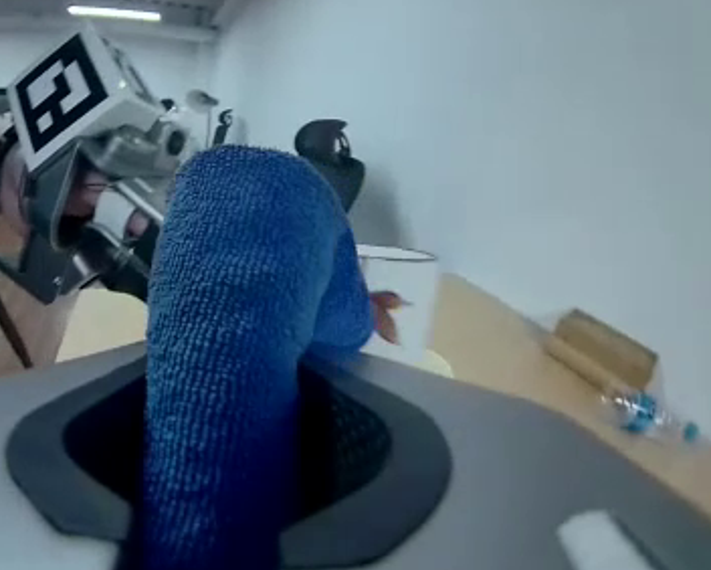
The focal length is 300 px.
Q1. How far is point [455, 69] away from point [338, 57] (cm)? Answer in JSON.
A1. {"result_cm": 68.3}

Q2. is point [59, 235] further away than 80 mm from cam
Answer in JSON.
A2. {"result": true}

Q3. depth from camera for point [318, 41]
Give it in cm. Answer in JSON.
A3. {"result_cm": 127.8}

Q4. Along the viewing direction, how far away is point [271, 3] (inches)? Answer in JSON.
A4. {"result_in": 62.3}

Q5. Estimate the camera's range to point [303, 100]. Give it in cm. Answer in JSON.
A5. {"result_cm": 150.1}

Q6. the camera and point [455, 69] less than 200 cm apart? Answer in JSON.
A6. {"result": true}

